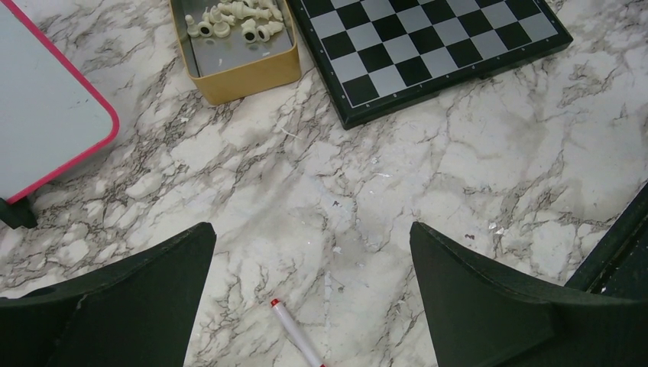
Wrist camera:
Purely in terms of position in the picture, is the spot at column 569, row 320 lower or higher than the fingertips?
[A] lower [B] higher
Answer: [A]
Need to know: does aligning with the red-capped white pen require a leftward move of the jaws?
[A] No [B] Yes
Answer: [B]
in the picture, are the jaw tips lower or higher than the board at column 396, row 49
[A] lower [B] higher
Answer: [A]
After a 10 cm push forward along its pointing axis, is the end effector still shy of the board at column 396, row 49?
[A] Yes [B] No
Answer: [A]
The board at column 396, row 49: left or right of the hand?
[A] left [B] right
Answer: [B]
